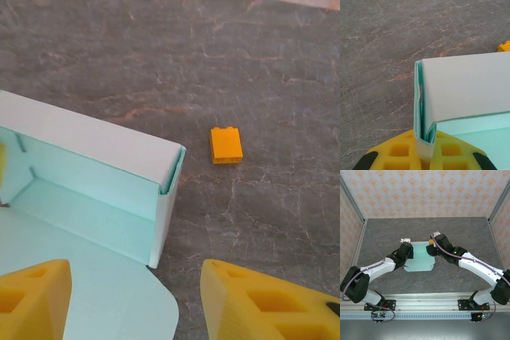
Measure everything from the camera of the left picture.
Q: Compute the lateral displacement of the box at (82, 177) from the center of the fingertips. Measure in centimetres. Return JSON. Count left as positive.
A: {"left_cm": 4.8}
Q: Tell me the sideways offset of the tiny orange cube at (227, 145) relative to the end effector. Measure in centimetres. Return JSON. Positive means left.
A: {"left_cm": -10.5}
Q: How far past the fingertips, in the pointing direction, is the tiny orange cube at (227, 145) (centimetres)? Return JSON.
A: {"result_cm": 22.9}
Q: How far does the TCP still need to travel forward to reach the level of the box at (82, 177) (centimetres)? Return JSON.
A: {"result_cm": 15.3}
